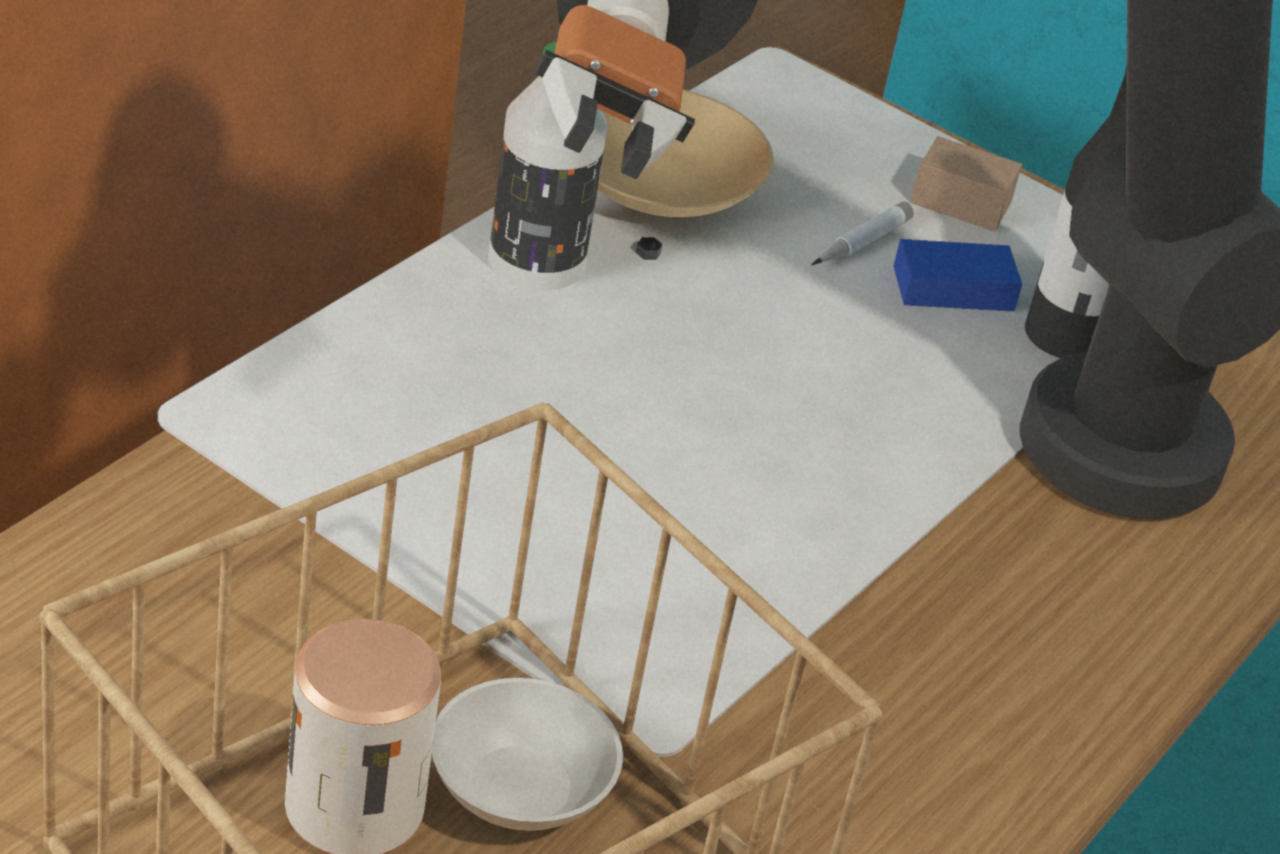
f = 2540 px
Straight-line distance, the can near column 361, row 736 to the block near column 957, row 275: two feet.
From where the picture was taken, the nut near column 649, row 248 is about six feet away.
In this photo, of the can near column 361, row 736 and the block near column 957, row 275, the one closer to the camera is the can.
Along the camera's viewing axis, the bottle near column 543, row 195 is six feet out.
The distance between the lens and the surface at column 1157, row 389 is five feet.
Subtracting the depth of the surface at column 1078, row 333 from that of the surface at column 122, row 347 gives one foot.
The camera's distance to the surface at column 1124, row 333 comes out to five feet.
